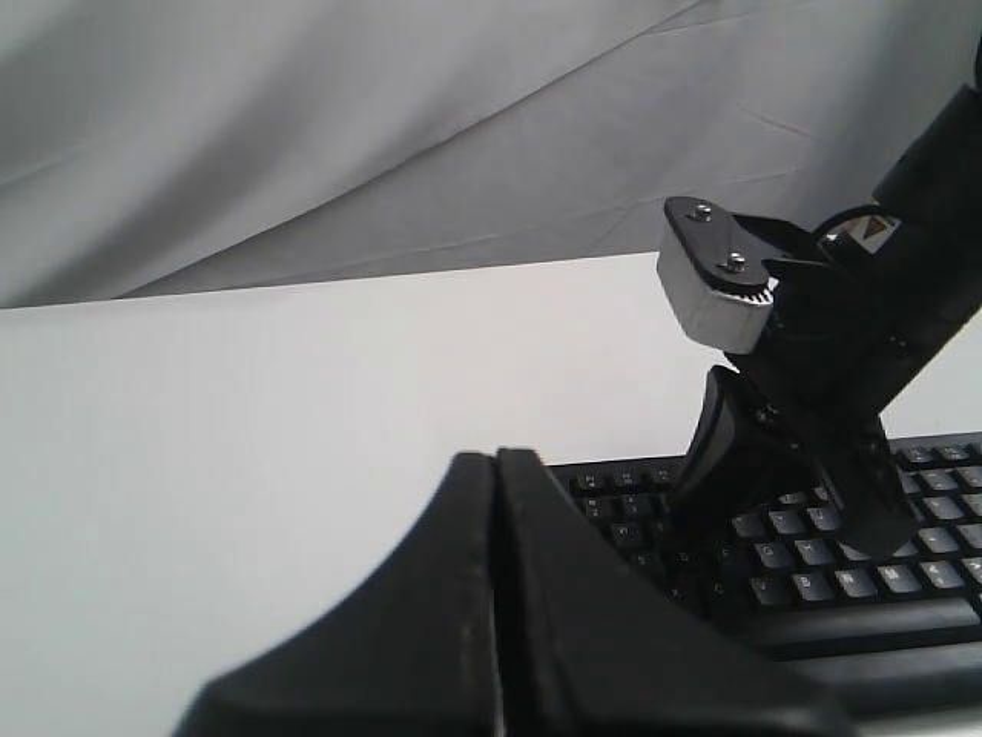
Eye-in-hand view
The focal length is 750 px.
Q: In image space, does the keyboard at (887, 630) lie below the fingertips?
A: yes
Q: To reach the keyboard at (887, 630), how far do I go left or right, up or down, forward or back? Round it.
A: right by 16cm, down by 15cm and forward by 15cm
